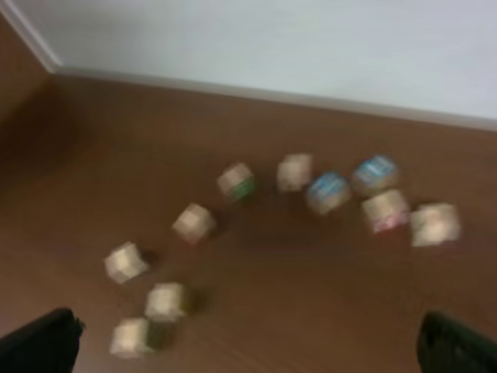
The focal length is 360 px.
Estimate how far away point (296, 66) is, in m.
0.571
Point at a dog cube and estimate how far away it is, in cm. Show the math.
Pixel: (385, 208)
Edge pixels: (368, 219), (406, 202)
Size in the image = √((406 - 368)² + (219 - 202)²) = 42 px
Real size ≈ 5.1 cm
Depth = focal length × real size / size in the image = 360 × 5.1 / 42 = 43.7 cm
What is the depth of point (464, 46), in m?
0.421
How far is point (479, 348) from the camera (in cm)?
7.2
